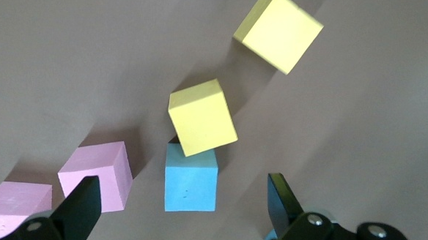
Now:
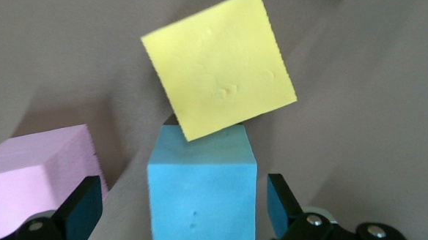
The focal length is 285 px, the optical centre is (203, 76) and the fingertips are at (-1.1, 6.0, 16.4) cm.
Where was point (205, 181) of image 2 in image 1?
[192, 175]
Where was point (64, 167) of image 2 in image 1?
[118, 166]
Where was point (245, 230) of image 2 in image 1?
[210, 200]
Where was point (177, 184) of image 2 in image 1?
[179, 176]
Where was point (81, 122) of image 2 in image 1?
[121, 139]
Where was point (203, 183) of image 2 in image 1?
[191, 176]
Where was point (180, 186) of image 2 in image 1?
[180, 177]
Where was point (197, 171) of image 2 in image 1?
[189, 170]
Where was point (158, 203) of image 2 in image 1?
[169, 186]
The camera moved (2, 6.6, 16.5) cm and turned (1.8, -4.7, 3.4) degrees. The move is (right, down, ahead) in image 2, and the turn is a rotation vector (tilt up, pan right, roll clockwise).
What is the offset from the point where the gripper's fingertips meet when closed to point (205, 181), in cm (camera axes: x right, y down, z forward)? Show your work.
Same point in image 1: (192, 175)
Lens distortion: small
Corrected for the turn = (192, 175) rotated by (-1.8, 4.7, -3.4) degrees = (222, 185)
Parallax in x = 222 - 205 = 17 px
Pixels from centre = 222 - 203 = 19 px
Depth = (focal length * move right - pixels from centre * move ahead) / parallax = (285 * 2 - 19 * 16.5) / 17 = (570 - 313.5) / 17 = 256.5 / 17 = 15.1 cm
Right of the camera = (x - centre x) * depth / focal length = (205 - 203) * 15.1 / 285 = 0.1 cm
Down from the camera = (y - centre y) * depth / focal length = (181 - 76) * 15.1 / 285 = 5.6 cm
From the fingertips = (right, down, depth) - fingertips = (0.1, 5.6, 15.1) - (-1.1, 6.0, 16.4) = (1.2, -0.4, -1.3) cm
Between the fingers? yes
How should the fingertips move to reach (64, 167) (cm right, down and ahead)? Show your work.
Same point in image 1: (118, 166)
Lens distortion: small
Corrected for the turn = (118, 166) rotated by (-1.8, 4.7, -3.4) degrees = (148, 178)
Parallax in x = 148 - 64 = 84 px
Pixels from centre = 148 - 203 = -55 px
Depth = (focal length * move right - pixels from centre * move ahead) / parallax = (285 * 2 - (-55) * 16.5) / 84 = (570 - (-907.5)) / 84 = 1477.5 / 84 = 17.6 cm
Right of the camera = (x - centre x) * depth / focal length = (64 - 203) * 17.6 / 285 = -8.6 cm
Down from the camera = (y - centre y) * depth / focal length = (167 - 76) * 17.6 / 285 = 5.6 cm
From the fingertips = (right, down, depth) - fingertips = (-8.6, 5.6, 17.6) - (-1.1, 6.0, 16.4) = (-7.5, -0.4, 1.2) cm
Between the fingers? no
